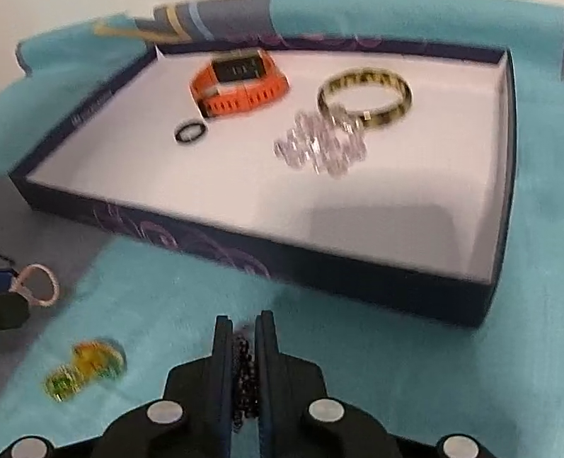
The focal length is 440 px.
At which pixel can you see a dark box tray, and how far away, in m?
[495,269], 0.139 m

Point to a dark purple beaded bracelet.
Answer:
(246, 382)

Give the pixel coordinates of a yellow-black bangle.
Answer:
(369, 96)

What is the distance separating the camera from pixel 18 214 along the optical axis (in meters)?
0.275

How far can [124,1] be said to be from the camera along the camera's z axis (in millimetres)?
432

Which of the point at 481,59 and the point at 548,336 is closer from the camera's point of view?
the point at 548,336

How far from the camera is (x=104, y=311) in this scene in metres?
0.201

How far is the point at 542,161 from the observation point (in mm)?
208

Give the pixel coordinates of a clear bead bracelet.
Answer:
[319,150]

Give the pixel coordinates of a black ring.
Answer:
[191, 133]

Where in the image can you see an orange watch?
(237, 81)

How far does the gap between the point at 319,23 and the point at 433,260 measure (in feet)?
0.826

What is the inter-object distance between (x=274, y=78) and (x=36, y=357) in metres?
0.229

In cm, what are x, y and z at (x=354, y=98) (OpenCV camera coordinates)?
(4.9, -8.6, 27.7)

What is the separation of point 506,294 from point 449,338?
1.30 inches

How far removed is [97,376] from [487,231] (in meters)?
0.188

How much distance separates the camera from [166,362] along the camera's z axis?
17.5cm

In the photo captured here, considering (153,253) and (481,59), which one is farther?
(481,59)

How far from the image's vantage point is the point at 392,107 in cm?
24.7

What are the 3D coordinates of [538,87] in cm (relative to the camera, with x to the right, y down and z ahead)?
(17.6, -9.4, 24.6)

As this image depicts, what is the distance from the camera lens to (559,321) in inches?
5.86

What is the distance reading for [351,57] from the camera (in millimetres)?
291

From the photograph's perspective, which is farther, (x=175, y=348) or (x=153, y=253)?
(x=153, y=253)
